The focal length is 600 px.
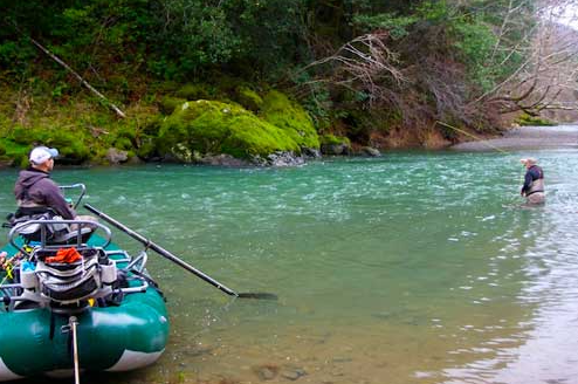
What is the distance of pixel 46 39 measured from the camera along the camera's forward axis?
2160 centimetres

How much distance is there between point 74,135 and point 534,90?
20.6m

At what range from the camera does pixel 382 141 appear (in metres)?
26.4

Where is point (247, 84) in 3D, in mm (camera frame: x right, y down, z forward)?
(-1549, -3999, 22260)

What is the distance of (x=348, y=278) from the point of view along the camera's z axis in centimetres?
729

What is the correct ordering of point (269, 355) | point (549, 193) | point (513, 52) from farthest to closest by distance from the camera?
point (513, 52), point (549, 193), point (269, 355)

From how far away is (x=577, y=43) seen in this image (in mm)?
25824

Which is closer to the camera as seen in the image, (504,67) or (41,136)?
(41,136)

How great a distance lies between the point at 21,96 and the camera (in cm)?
1931

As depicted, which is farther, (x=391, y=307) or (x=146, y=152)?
(x=146, y=152)

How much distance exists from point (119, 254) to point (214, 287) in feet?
4.58

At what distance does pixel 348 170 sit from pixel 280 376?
13488 millimetres

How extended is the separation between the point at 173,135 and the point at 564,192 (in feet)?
36.2

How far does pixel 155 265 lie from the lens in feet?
25.7

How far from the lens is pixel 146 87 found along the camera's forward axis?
2151 cm

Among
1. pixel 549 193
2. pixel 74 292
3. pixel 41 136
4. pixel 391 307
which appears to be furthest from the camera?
pixel 41 136

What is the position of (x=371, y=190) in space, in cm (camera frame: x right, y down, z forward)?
(196, -4, 1418)

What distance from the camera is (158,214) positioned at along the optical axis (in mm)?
10922

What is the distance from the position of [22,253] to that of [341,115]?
20.0m

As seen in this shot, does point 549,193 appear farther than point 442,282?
Yes

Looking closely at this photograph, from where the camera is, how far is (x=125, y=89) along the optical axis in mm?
21099

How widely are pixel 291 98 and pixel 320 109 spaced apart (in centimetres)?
120

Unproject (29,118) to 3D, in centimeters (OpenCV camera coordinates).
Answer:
(-800, -226, 1853)
